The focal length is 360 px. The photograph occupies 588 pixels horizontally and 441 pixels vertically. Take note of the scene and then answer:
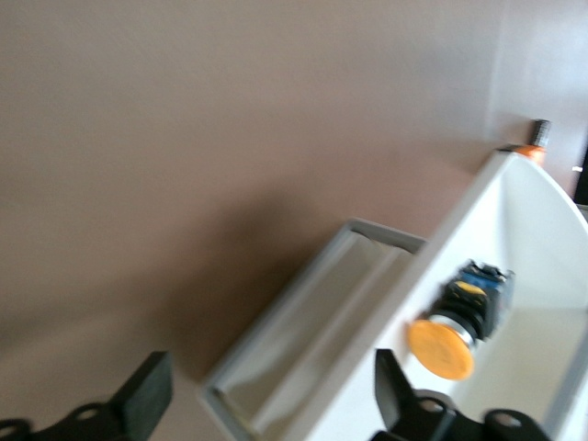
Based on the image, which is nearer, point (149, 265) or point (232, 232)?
point (149, 265)

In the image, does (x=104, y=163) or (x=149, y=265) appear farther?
(x=149, y=265)

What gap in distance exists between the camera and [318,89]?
1.311 feet

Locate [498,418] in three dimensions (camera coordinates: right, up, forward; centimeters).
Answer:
(5.5, -5.3, 9.7)

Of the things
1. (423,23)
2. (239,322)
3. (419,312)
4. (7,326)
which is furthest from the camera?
(423,23)

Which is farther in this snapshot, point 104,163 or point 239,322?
point 239,322

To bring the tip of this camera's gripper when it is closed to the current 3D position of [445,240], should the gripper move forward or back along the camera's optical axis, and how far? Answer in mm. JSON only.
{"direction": "forward", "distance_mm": 92}

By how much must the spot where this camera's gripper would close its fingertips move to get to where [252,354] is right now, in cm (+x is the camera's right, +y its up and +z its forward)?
(-4.1, -8.7, 24.6)

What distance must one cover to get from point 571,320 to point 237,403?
0.347 m

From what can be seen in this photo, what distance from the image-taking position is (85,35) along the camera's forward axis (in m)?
0.252

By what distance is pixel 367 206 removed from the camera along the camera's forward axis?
513 mm

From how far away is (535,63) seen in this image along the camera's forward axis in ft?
2.488

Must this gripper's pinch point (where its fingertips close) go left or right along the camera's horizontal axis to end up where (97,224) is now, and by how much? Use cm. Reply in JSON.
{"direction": "left", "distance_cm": 15.4}

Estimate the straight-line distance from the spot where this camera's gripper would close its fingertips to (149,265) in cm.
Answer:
20.9

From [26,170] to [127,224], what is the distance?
0.082 m

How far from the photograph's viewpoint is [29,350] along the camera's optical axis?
0.931 ft

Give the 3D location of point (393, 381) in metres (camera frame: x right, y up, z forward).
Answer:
(0.033, -0.054, 0.121)

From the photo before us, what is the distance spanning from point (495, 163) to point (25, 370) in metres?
0.425

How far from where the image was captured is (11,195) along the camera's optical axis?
0.250 m

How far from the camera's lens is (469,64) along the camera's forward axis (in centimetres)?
58.5

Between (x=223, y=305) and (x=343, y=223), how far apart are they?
0.636 ft

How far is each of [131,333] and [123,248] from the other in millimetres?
86

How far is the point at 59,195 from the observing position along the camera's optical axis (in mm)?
268

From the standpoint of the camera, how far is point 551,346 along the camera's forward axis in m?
0.334

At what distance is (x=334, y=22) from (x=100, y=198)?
11.87 inches

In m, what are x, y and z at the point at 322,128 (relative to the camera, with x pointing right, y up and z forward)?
(0.030, 0.113, 0.418)

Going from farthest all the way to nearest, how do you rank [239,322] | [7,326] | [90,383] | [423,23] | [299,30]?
[423,23] → [239,322] → [299,30] → [90,383] → [7,326]
